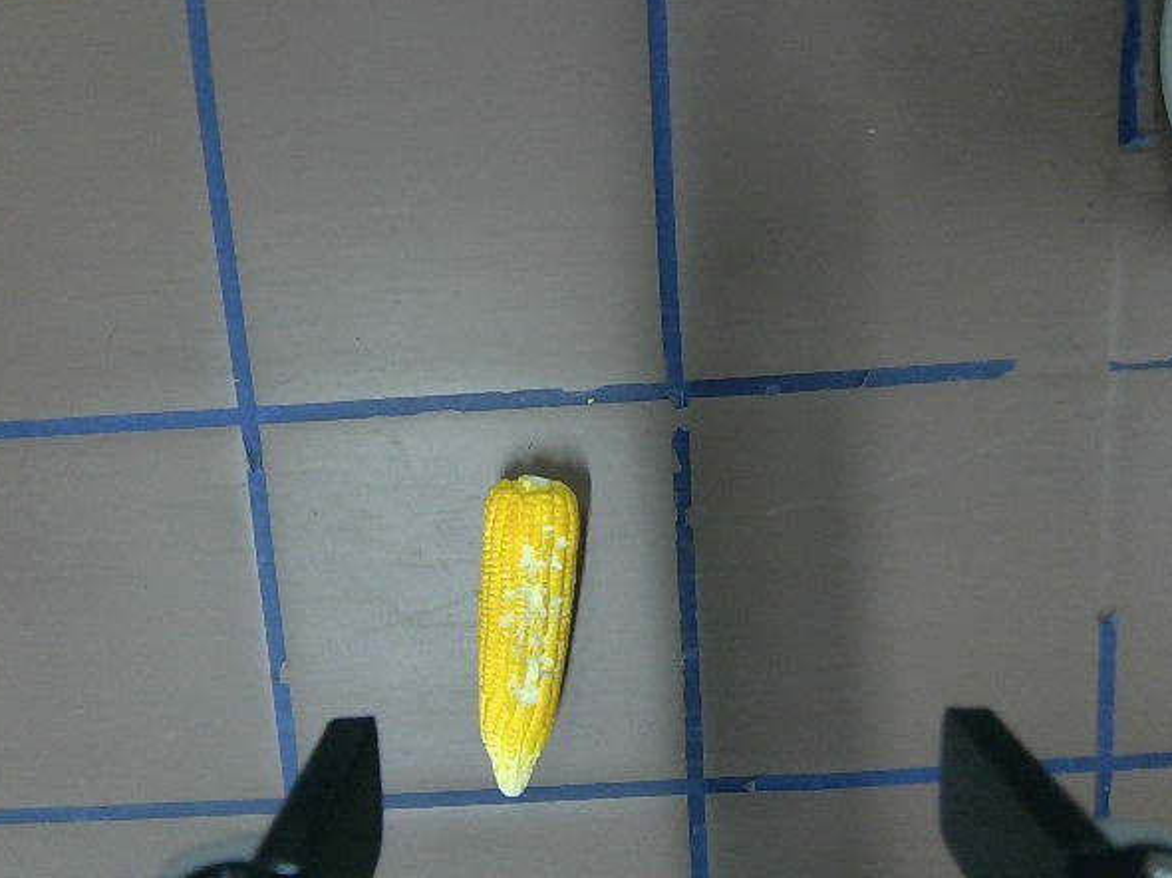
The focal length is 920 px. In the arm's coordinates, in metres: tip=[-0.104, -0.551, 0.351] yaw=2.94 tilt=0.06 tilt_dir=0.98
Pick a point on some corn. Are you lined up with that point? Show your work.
Corn: pixel (529, 515)
Where the gripper would land: (617, 410)
Error right in the picture ≈ -0.047 m
Error up in the picture ≈ -0.050 m
Picture right, in the arm's axes = (cos(yaw), sin(yaw)) = (cos(2.94), sin(2.94)) = (-0.980, 0.200)
Picture up, in the arm's axes = (-sin(yaw), cos(yaw)) = (-0.200, -0.980)
Move = error right · picture right + error up · picture up = -0.047 · (-0.980, 0.200) + (-0.050) · (-0.200, -0.980) = (0.056, 0.040) m
New position = tip + move = (-0.104, -0.551) + (0.056, 0.040) = (-0.048, -0.511) m
Distance to move = √(0.056² + 0.040²) = 0.069 m
Lined up (within 0.02 m)? 0.069 ≥ 0.02, so no
